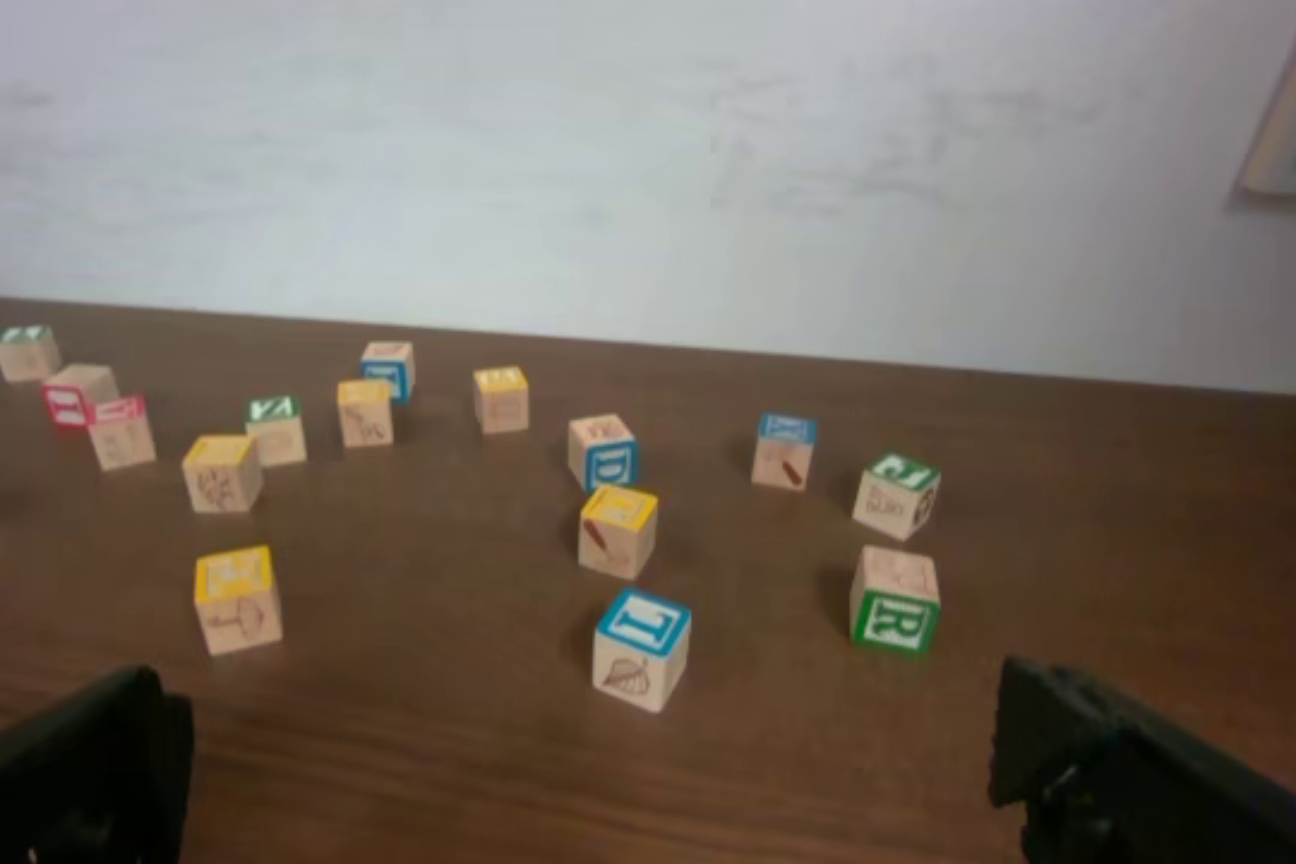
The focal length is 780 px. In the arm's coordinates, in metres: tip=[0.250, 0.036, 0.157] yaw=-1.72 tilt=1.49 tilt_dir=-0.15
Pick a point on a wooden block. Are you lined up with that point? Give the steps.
Wooden block: pixel (644, 625)
Where the gripper would land, going straight down: below the image
Gap right in the image ≈ 0.035 m
Gap up in the image ≈ 0.164 m
Image right, in the arm's axes = (cos(yaw), sin(yaw)) = (cos(-1.72), sin(-1.72)) = (-0.149, -0.989)
Image up, in the arm's axes = (-sin(yaw), cos(yaw)) = (0.989, -0.149)
Move = gap right · image right + gap up · image up = 0.035 · (-0.149, -0.989) + 0.164 · (0.989, -0.149) = (0.157, -0.059) m
Goal = tip + move = (0.250, 0.036) + (0.157, -0.059) = (0.407, -0.023) m
Length of the move = √(0.157² + (-0.059)²) = 0.168 m
Lined up (within 0.02 m)? 0.168 ≥ 0.02, so no
